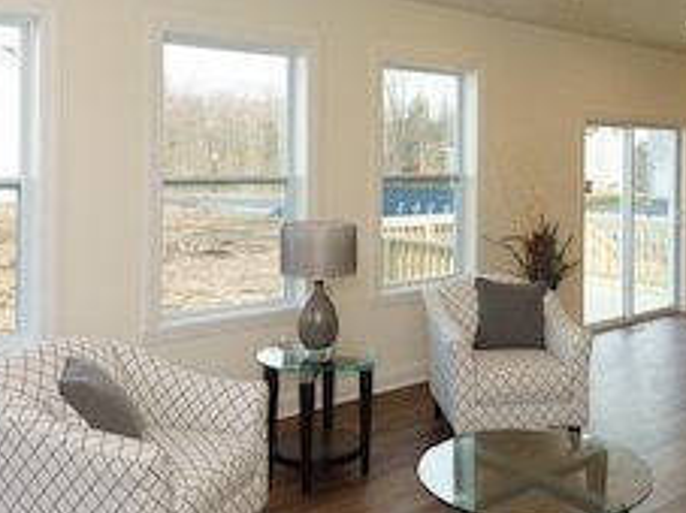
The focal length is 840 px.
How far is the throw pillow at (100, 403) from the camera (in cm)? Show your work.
Edges: (64, 361), (142, 438)
Real size ≈ 39.4 cm
Size in the image = √((142 - 64)² + (438 - 361)²) = 110 px
Depth = focal length · real size / size in the image = 840 · 39.4 / 110 = 300.9 cm
